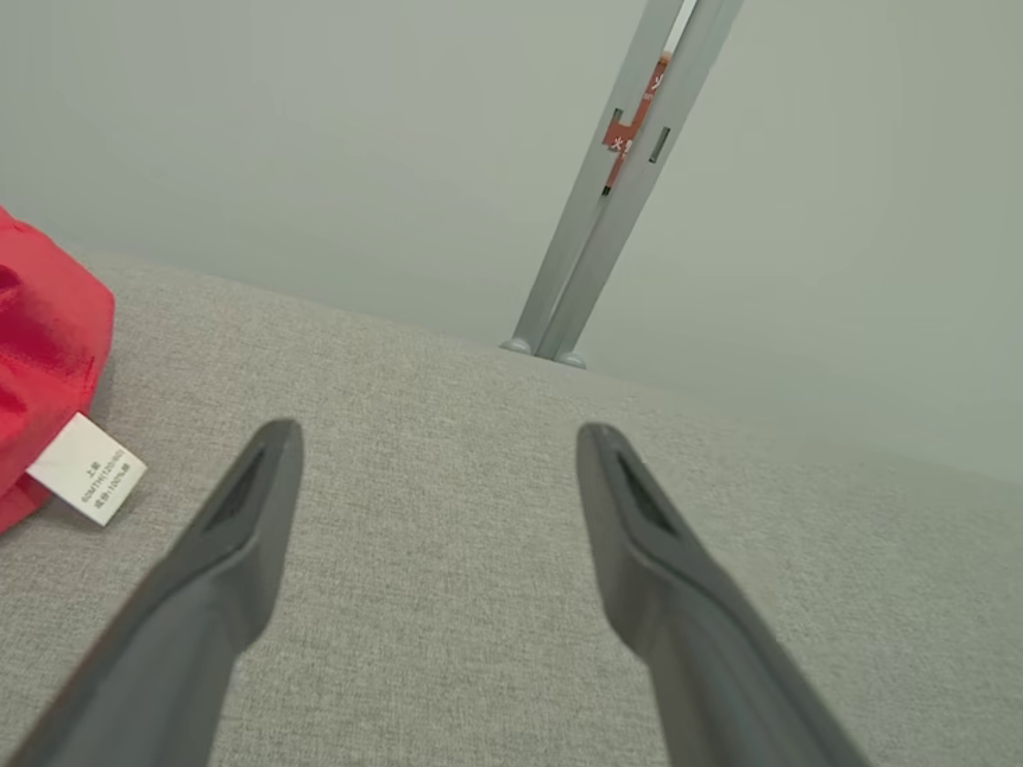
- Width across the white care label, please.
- 0.031 m
